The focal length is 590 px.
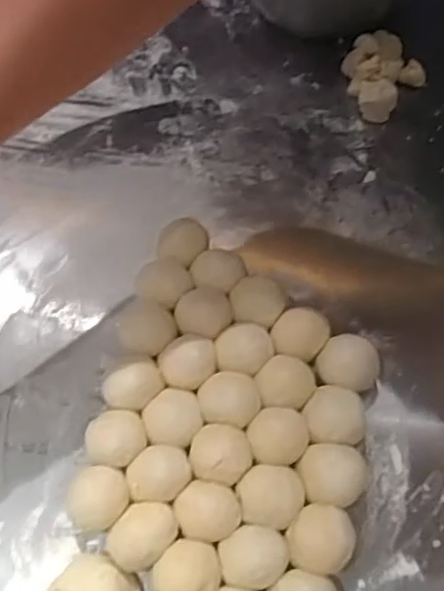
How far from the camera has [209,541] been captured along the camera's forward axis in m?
0.37

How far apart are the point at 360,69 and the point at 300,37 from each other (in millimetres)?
89

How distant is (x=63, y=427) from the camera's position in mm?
435

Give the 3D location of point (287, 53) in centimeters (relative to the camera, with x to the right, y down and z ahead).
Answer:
(6.5, -24.1, 60.4)

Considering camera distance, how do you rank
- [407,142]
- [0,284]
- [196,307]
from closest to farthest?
[196,307] → [0,284] → [407,142]

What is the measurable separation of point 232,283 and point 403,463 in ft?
0.59

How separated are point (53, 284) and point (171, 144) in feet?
0.58

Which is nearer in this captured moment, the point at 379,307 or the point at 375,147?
the point at 379,307

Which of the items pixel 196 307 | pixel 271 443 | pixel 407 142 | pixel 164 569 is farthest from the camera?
pixel 407 142

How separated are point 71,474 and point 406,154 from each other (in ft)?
1.29

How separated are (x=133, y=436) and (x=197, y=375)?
2.42 inches

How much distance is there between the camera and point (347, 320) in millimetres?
471

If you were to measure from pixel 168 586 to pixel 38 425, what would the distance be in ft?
0.52

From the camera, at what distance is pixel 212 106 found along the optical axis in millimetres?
578

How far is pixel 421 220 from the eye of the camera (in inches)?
20.02

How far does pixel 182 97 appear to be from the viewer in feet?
1.92

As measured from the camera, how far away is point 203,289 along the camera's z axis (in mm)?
447

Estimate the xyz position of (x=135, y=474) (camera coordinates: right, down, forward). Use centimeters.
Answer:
(-5.7, 11.7, 37.8)

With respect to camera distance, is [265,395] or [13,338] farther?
[13,338]

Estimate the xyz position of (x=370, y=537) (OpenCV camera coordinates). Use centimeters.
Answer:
(10.1, 16.4, 39.3)

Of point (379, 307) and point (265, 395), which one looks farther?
point (379, 307)

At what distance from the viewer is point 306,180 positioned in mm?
532

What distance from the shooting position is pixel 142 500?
380 mm
